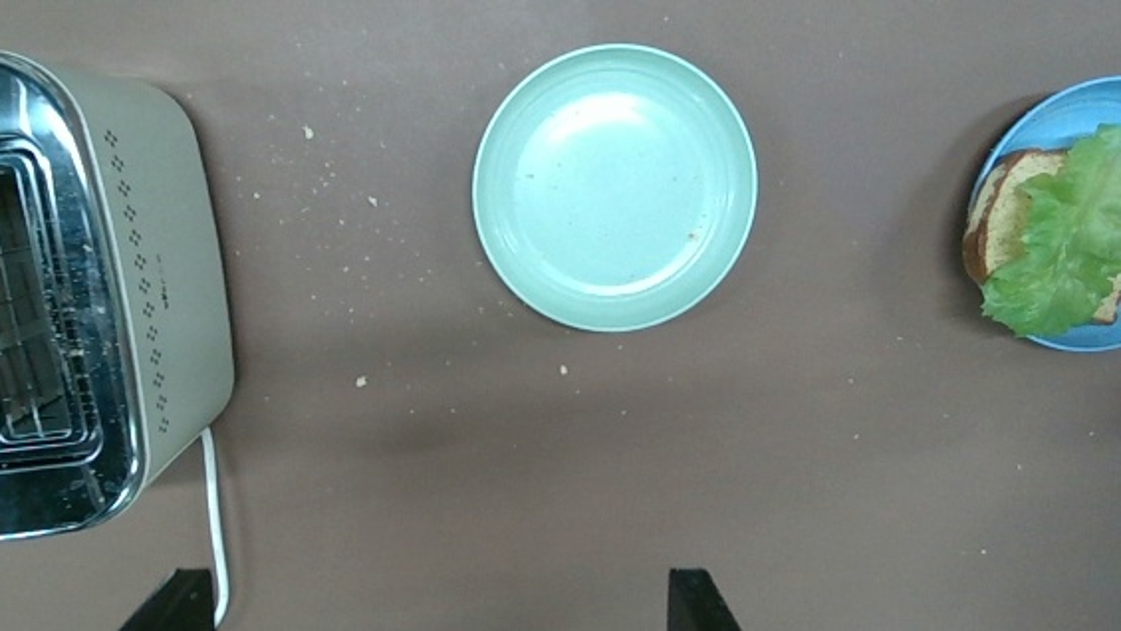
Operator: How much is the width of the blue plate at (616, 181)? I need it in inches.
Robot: approx. 7.8 inches
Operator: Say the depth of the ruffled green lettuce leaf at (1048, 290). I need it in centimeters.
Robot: approx. 51.2 centimeters
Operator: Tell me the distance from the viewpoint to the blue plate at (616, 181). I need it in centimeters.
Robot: approx. 55.0 centimeters
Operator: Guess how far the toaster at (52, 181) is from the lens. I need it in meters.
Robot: approx. 0.365 meters
